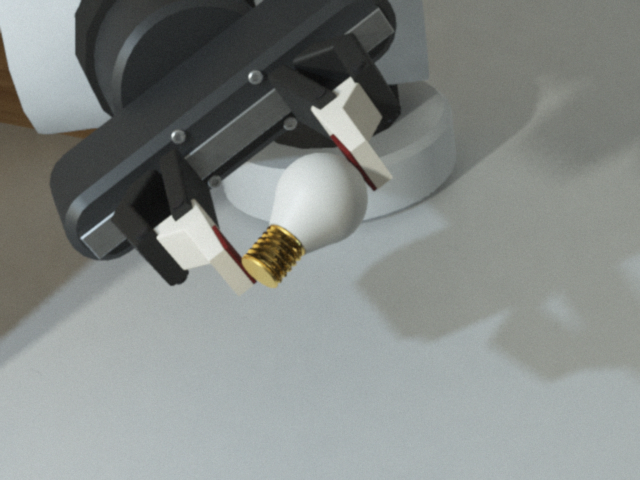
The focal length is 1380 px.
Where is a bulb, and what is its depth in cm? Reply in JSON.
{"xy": [308, 214], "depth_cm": 40.4}
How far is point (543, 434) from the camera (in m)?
0.555
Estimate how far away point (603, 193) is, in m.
0.716
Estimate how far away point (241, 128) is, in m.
0.482
